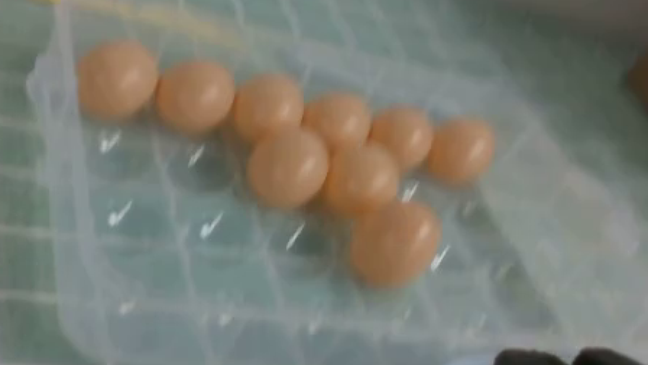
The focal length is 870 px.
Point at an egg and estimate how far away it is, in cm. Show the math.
Location: (116, 74)
Edge pixels: (117, 41), (117, 119)
Size in the image = 119 - 41 = 78 px
Real size ≈ 4.2 cm
Distance from the camera = focal length · real size / size in the image = 870 · 4.2 / 78 = 46.8 cm
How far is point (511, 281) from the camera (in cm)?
54.5
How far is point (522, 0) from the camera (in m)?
0.843
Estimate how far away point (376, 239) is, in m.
0.457
